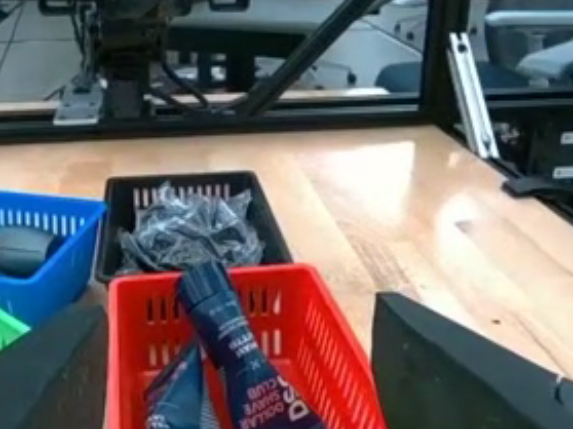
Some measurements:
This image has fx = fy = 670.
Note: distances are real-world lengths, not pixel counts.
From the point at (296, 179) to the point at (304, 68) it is 0.186 m.
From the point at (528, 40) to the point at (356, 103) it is 1.242 m.
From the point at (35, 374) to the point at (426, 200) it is 0.568 m.
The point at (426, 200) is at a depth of 0.618 m.
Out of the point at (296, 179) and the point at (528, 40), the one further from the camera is the point at (528, 40).
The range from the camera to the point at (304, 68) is 0.783 m.
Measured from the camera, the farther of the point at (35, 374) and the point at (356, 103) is the point at (356, 103).
